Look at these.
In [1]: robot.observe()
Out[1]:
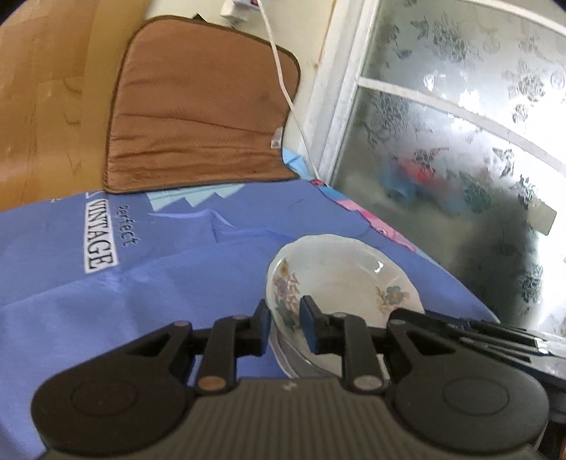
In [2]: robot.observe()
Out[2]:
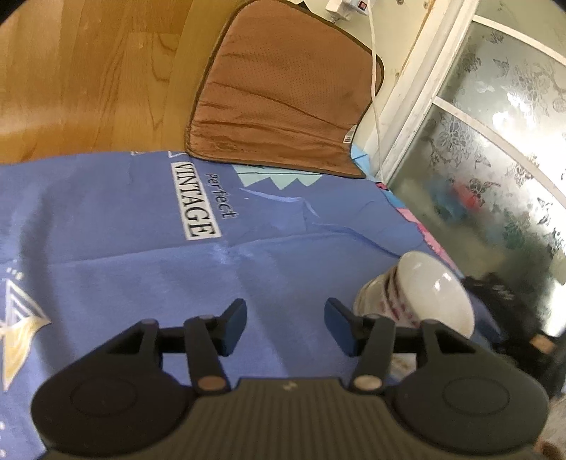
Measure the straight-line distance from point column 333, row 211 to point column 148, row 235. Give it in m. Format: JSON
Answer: {"result_m": 0.242}
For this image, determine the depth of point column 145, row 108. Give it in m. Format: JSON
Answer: {"result_m": 0.354}
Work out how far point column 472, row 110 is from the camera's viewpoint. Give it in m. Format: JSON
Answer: {"result_m": 0.435}
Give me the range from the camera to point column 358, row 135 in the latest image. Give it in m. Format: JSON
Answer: {"result_m": 0.616}
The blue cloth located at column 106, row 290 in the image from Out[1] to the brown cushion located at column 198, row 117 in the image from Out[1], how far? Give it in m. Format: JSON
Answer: {"result_m": 0.366}
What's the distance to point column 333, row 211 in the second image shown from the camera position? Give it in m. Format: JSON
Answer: {"result_m": 0.365}
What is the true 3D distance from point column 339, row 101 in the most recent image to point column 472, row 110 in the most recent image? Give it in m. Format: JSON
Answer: {"result_m": 0.315}
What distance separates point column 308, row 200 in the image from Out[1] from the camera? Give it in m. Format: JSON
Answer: {"result_m": 0.419}
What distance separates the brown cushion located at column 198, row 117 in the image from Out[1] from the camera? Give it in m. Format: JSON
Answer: {"result_m": 0.423}
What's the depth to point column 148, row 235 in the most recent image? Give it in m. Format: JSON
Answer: {"result_m": 0.228}
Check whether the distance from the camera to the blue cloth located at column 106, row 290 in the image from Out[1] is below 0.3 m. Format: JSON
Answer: {"result": true}
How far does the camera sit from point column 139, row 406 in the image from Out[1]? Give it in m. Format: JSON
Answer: {"result_m": 0.045}
